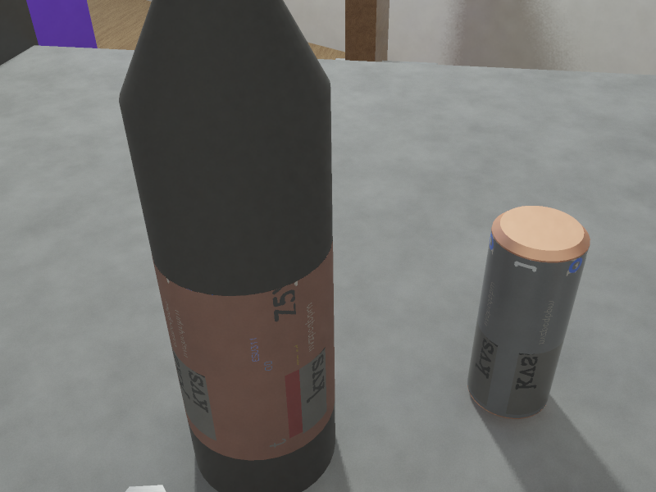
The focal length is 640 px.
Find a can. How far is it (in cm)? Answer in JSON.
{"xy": [525, 308], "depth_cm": 35.9}
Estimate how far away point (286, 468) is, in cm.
35.6
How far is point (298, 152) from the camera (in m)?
0.253
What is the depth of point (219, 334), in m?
0.294
